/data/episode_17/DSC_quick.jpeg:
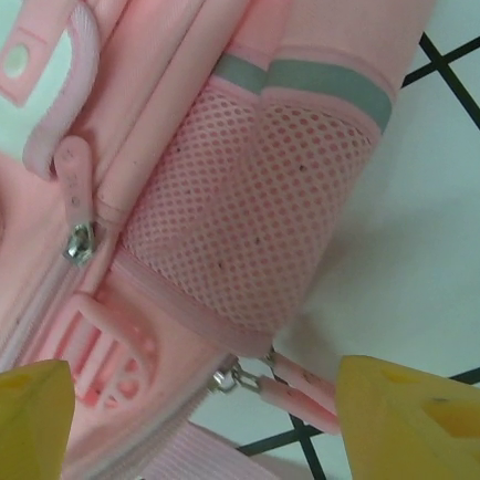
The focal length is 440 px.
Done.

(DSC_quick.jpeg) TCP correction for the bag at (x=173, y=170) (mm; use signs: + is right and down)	(-9, -24)
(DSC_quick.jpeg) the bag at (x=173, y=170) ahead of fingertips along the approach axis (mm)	65
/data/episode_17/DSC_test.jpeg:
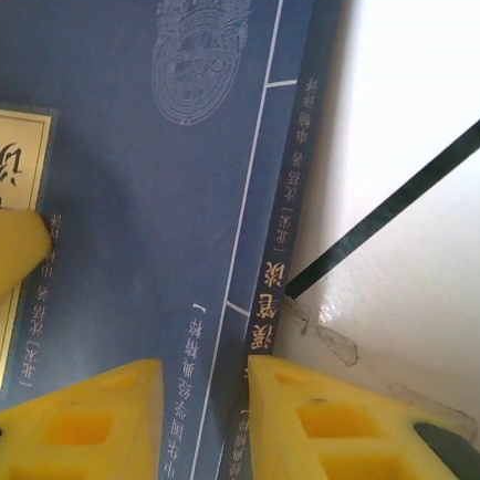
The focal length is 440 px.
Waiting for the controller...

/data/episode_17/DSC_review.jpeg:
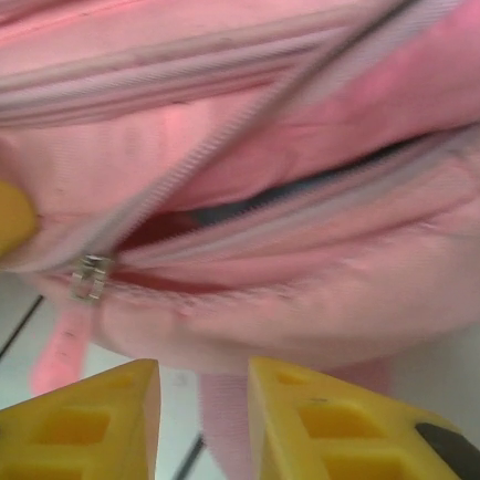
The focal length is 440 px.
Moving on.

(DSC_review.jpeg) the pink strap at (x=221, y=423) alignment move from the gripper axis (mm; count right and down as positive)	(7, 59)
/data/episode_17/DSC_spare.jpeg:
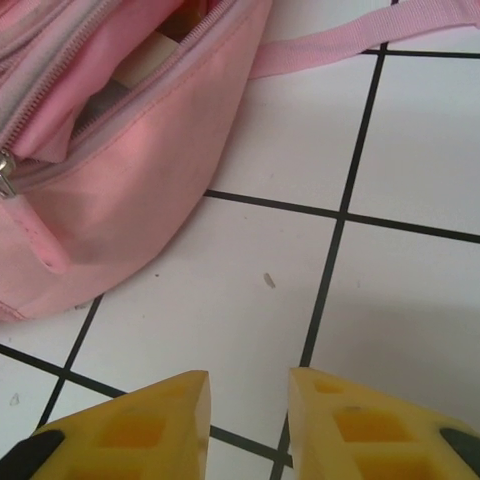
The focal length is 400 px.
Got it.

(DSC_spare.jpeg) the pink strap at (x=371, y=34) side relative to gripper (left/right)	right
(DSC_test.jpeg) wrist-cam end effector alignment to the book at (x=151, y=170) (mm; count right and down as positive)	(-14, -30)
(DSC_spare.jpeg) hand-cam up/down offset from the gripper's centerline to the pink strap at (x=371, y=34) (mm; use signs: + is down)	-79
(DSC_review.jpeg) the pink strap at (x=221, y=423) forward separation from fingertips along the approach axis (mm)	36
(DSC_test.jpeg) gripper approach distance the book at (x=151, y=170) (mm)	48
